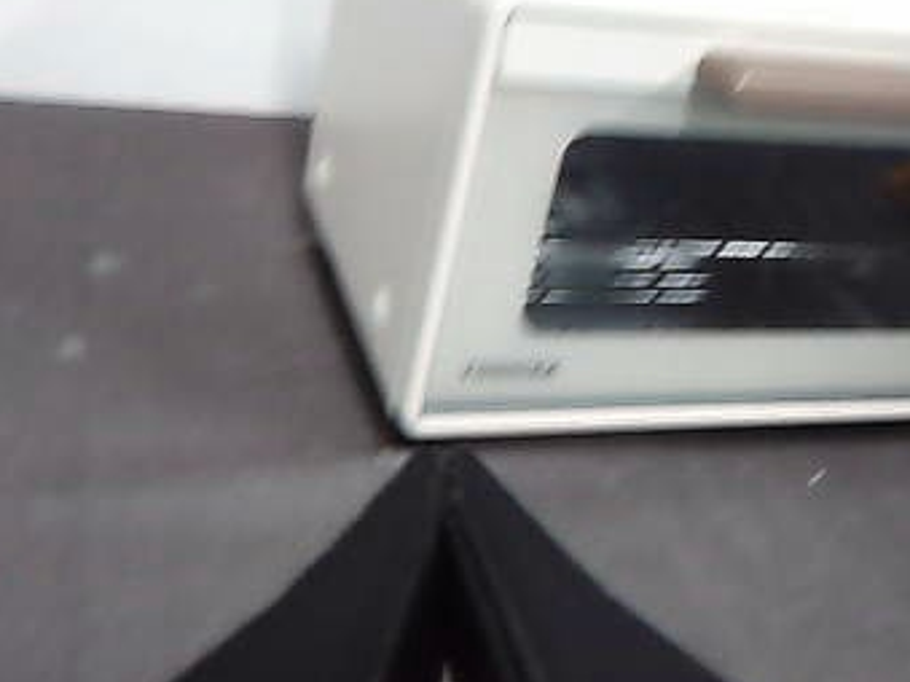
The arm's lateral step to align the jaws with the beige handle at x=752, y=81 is 11 cm right.
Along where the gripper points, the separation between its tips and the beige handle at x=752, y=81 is 31 cm.
